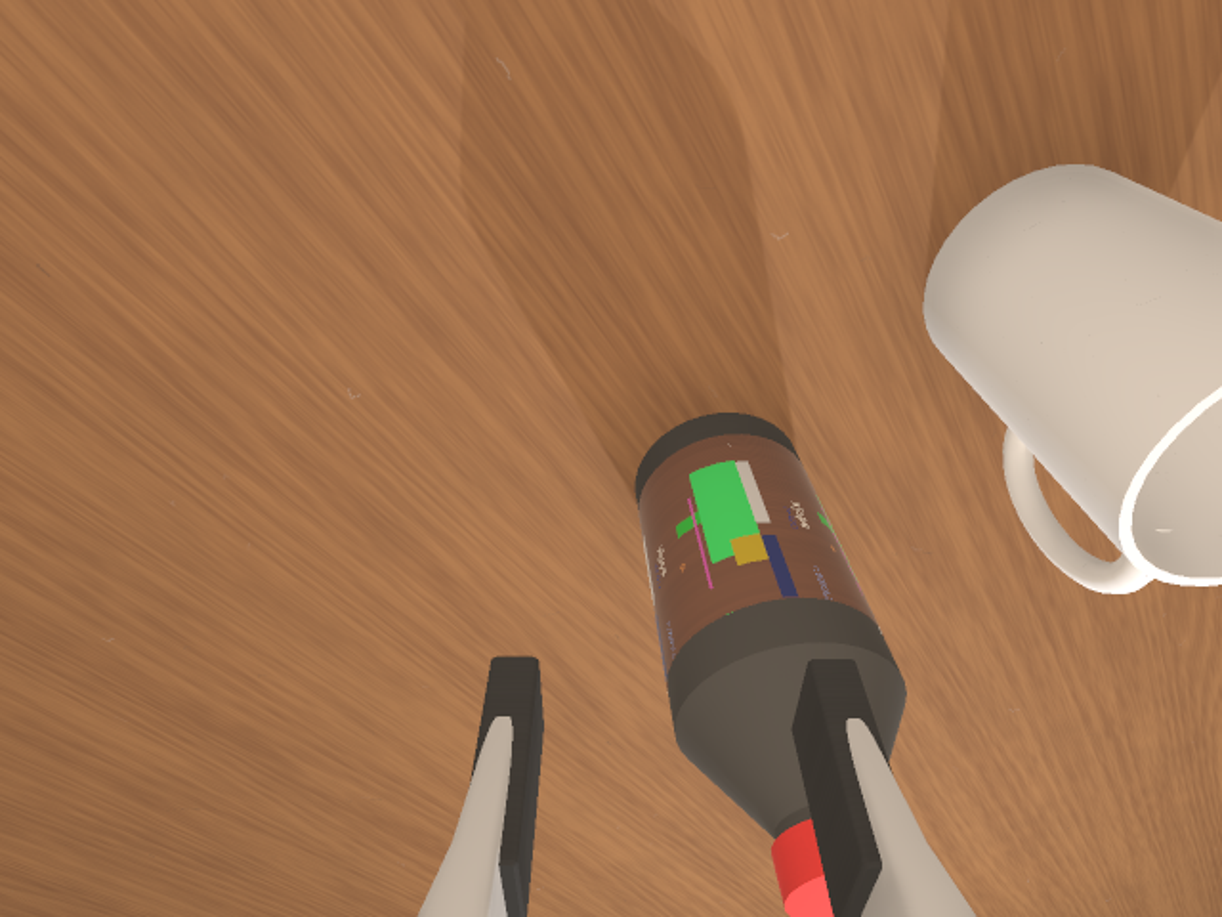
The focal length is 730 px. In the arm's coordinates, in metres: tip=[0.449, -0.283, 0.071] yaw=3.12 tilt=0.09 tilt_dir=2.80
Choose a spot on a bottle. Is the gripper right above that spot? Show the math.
Bottle: at (753, 621)
Where the gripper would land: (602, 282)
Gap right in the image ≈ 0.036 m
Gap up in the image ≈ -0.057 m
Image right, in the arm's axes = (cos(yaw), sin(yaw)) = (cos(3.12), sin(3.12)) = (-1.000, 0.022)
Image up, in the arm's axes = (-sin(yaw), cos(yaw)) = (-0.022, -1.000)
Move = gap right · image right + gap up · image up = 0.036 · (-1.000, 0.022) + (-0.057) · (-0.022, -1.000) = (-0.035, 0.058) m
Goal = tip + move = (0.449, -0.283) + (-0.035, 0.058) = (0.414, -0.225) m
Distance to move = √((-0.035)² + 0.058²) = 0.068 m
Lined up (within 0.02 m)? 0.068 ≥ 0.02, so no
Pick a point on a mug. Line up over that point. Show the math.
Mug: at (1096, 363)
Where the gripper would land: (602, 282)
Gap right in the image ≈ 0.119 m
Gap up in the image ≈ 0.013 m (measured parallel to the ground, though from here the point appears below the landing spot)
Image right, in the arm's axes = (cos(yaw), sin(yaw)) = (cos(3.12), sin(3.12)) = (-1.000, 0.022)
Image up, in the arm's axes = (-sin(yaw), cos(yaw)) = (-0.022, -1.000)
Move = gap right · image right + gap up · image up = 0.119 · (-1.000, 0.022) + 0.013 · (-0.022, -1.000) = (-0.119, -0.010) m
Goal = tip + move = (0.449, -0.283) + (-0.119, -0.010) = (0.330, -0.293) m
Distance to move = √((-0.119)² + (-0.010)²) = 0.119 m
Lined up before moving (within 0.02 m)? 0.119 ≥ 0.02, so no
